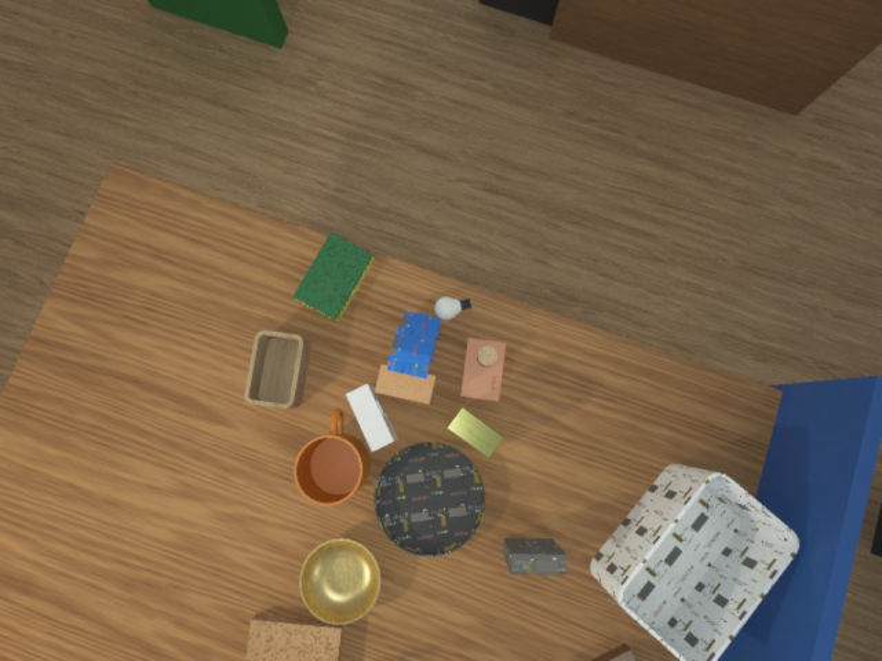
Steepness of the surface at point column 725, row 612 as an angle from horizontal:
90°
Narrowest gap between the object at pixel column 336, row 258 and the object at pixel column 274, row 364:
4.5 centimetres
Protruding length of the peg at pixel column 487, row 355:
2.5 centimetres
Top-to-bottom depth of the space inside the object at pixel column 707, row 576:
12.3 centimetres
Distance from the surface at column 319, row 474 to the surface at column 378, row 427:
13.4 centimetres
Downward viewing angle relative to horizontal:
81°
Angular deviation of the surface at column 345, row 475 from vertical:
90°
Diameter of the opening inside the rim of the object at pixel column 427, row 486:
15.1 centimetres
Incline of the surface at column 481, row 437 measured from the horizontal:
0°
